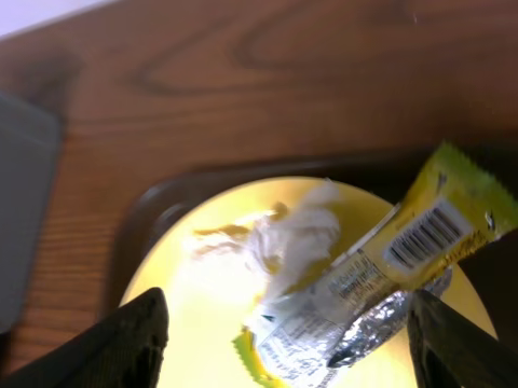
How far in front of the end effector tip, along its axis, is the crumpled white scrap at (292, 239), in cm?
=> I'd say 6.9 cm.
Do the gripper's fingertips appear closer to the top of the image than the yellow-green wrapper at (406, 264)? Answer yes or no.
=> No.
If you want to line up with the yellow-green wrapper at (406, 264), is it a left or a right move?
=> It's right for the yellow-green wrapper at (406, 264).
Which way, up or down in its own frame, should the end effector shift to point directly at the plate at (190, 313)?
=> Move the gripper down.
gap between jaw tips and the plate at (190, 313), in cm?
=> Looks like 11.6 cm.
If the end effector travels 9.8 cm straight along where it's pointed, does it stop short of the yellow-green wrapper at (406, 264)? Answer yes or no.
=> No.
